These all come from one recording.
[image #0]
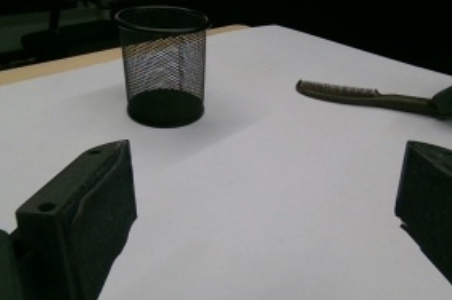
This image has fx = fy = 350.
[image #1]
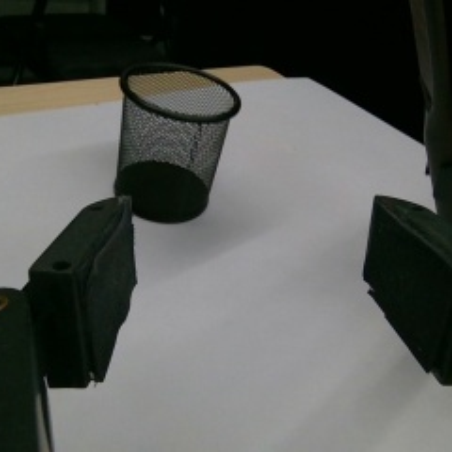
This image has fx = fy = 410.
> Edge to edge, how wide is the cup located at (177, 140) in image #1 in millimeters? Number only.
77
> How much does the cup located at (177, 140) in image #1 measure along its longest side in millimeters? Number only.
128
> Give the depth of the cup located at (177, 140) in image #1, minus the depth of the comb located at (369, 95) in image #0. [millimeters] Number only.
-153
